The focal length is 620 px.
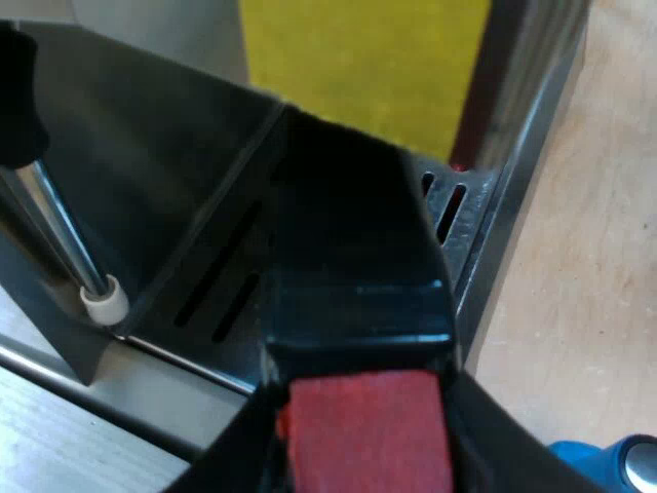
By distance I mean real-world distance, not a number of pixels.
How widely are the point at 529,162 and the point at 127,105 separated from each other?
18.9cm

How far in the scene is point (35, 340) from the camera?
22.0cm

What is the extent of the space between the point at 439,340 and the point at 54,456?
0.182 meters

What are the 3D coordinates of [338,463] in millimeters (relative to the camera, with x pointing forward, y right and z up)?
(73, 0, -24)

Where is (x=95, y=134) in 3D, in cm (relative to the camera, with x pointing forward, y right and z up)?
(17.9, -6.9, 3.7)

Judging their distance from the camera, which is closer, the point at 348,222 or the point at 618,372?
the point at 348,222

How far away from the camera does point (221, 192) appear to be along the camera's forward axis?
27.2 cm

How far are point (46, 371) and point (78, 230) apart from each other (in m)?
0.076

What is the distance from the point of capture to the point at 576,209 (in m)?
0.353

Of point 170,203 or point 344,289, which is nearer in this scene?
point 344,289

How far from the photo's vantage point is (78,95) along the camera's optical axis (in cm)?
16.7

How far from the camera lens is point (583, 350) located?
1.003 feet

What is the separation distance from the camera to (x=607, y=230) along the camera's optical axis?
0.346 metres

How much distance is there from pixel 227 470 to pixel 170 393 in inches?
6.14

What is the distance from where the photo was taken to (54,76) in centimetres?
15.6

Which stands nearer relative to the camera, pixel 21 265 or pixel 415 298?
pixel 415 298

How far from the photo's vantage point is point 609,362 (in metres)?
0.303

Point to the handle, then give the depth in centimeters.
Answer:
(354,257), 8.4 centimeters
